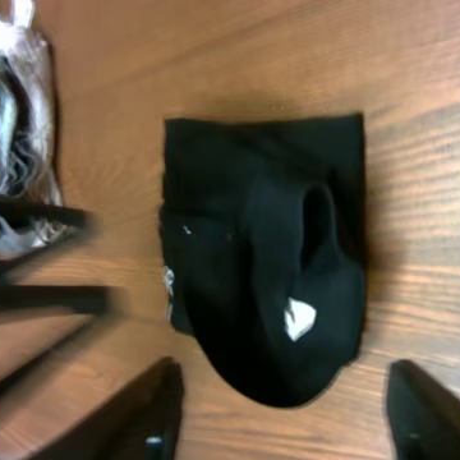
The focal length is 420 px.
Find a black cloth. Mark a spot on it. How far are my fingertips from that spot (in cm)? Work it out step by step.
Where the fingertips would meet: pixel (282, 380), depth ~ 9.5 cm
Black cloth: pixel (263, 210), depth ~ 31.2 cm
Forward = object depth - fingertip depth = 31.2 - 9.5 = 21.7 cm
Right of the fingertips ~ -1.5 cm
Down from the fingertips ~ -4.8 cm
Total distance = sqrt(forward**2 + right**2 + down**2) = sqrt(21.7**2 + (-1.5)**2 + (-4.8)**2) = 22.3 cm
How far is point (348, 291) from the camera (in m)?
0.286
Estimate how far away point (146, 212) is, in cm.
47.4
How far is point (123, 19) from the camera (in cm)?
45.0
